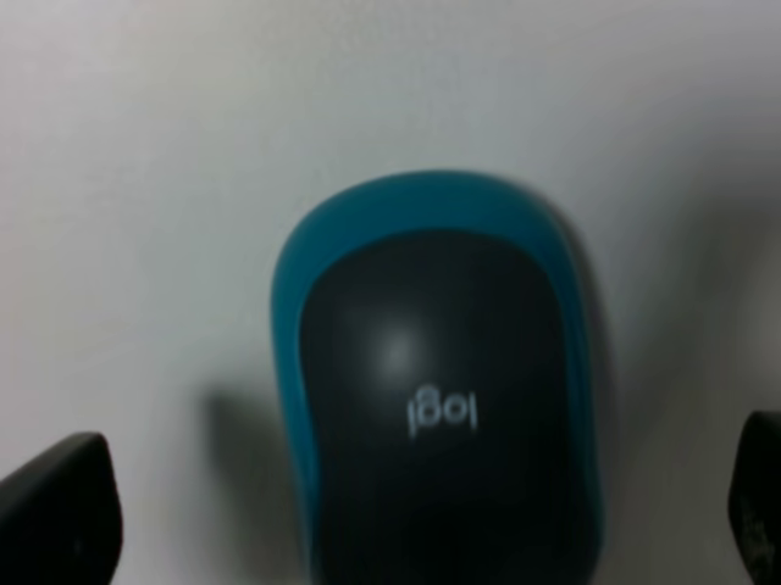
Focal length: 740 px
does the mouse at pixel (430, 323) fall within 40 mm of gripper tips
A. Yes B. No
A
